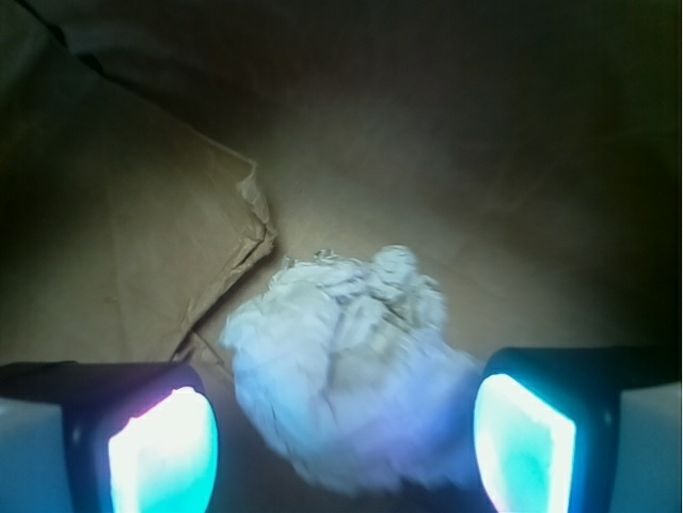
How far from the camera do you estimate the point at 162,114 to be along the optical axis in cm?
12.0

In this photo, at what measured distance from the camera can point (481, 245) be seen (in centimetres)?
10.9

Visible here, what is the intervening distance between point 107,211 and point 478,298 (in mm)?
122

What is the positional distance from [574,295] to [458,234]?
40 mm

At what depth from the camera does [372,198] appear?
11.3 cm

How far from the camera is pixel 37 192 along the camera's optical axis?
0.113 metres

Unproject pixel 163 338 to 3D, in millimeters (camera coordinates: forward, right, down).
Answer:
(104, -48, 23)

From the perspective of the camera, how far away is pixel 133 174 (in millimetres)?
117

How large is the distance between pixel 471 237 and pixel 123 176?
0.116 meters

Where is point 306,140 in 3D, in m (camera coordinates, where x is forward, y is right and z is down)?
(0.112, -0.006, -0.039)

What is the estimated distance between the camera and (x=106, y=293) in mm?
107

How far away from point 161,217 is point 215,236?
2.0 cm

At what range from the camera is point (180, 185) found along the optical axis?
116 millimetres

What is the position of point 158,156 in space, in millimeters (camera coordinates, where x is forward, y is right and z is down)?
(118, -57, -36)

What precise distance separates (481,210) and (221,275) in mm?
83

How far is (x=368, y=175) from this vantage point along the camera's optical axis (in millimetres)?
112

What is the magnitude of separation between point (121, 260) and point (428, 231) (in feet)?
0.322

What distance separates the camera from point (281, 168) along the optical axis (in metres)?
0.114
